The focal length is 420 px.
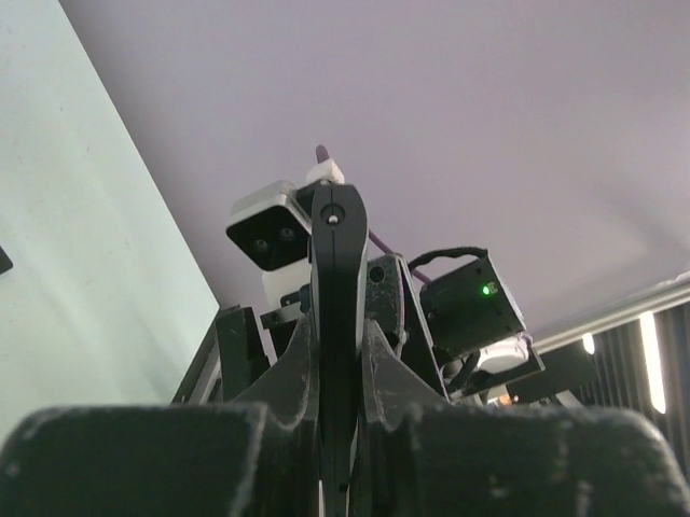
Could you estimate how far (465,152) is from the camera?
0.730m

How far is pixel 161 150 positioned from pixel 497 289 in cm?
62.1

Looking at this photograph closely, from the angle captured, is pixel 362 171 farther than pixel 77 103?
Yes

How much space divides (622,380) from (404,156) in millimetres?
3693

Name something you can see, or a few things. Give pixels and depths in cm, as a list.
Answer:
- remote control (339, 269): 9.3 cm

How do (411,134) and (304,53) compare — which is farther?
(411,134)

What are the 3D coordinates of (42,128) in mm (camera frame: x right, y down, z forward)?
(-312, -136, 424)

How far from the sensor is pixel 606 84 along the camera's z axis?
0.705m

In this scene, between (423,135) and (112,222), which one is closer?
(112,222)

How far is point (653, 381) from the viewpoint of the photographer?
3072 millimetres

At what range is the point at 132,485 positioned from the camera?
3.7 centimetres

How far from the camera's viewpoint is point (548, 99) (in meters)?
0.707

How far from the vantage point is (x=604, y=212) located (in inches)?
31.25

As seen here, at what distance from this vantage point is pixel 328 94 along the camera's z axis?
2.227 ft

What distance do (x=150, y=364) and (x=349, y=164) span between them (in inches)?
17.40

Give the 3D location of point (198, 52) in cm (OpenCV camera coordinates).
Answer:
(-23.0, -32.3, 64.3)

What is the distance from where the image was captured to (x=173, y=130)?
679mm

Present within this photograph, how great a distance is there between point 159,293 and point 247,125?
313 mm
